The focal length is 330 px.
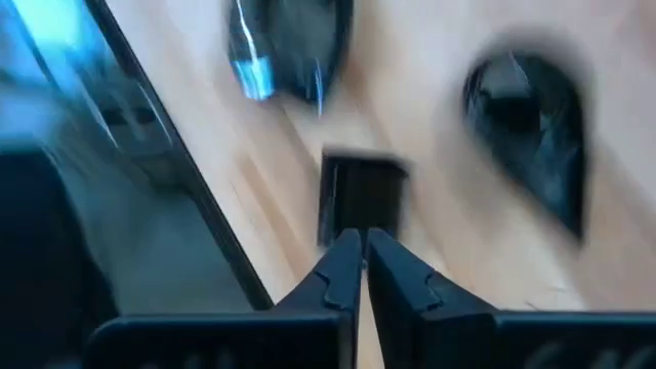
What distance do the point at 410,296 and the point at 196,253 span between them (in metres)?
0.253

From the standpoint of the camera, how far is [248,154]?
23.7 centimetres

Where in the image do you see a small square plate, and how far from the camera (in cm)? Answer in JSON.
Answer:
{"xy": [361, 193], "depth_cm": 19.6}

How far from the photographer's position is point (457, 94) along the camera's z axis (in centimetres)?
17.1

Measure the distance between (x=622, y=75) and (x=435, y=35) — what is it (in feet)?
0.274

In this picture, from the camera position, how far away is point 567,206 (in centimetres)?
15.7

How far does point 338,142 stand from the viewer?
20.5cm

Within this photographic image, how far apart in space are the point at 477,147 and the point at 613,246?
7.6 centimetres

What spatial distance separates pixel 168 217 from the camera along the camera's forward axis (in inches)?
11.08

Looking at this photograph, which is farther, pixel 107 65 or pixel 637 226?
pixel 107 65

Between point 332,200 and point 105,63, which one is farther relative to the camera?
point 105,63

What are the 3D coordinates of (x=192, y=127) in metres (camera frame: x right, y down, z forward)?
(-0.111, -0.044, 0.256)

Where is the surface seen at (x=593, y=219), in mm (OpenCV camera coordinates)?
(122, 17, 155)

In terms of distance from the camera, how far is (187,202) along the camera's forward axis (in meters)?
0.273

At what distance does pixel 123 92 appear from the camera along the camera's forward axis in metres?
0.279

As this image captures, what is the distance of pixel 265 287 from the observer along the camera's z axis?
25.2cm

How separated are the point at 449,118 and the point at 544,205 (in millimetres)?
63

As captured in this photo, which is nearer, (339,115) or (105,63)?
(339,115)
